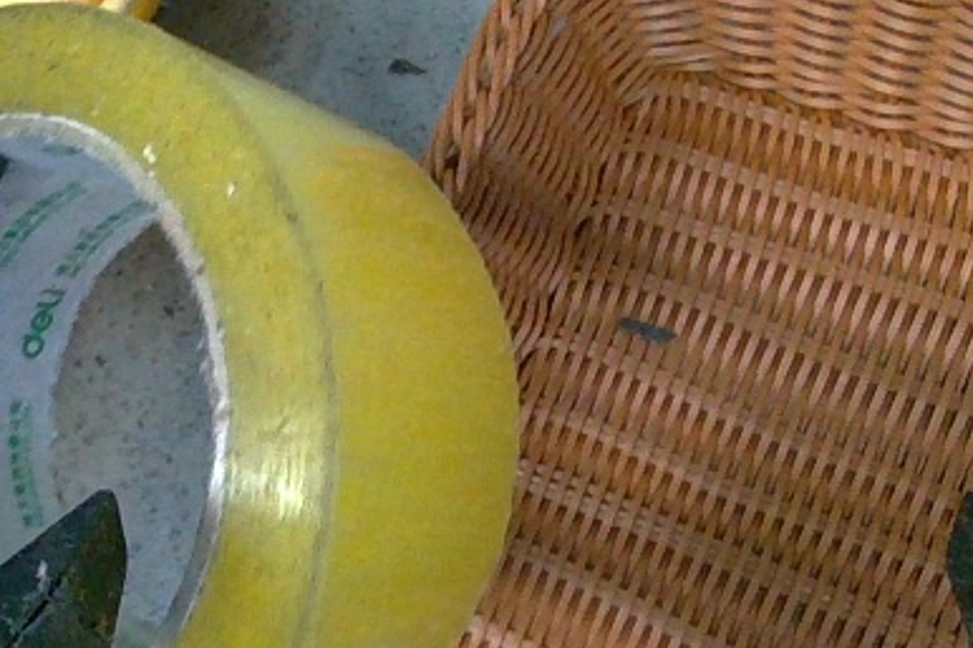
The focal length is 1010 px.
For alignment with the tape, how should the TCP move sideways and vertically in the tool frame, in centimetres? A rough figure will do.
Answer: 3 centimeters left, 1 centimeter up
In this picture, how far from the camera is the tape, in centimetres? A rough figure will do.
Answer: 11 centimeters
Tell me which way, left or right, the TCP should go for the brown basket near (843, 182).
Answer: right
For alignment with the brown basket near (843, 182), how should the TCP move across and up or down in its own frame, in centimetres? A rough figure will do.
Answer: 11 centimeters right, 5 centimeters down
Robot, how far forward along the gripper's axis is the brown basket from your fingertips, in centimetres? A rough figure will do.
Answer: 20 centimeters
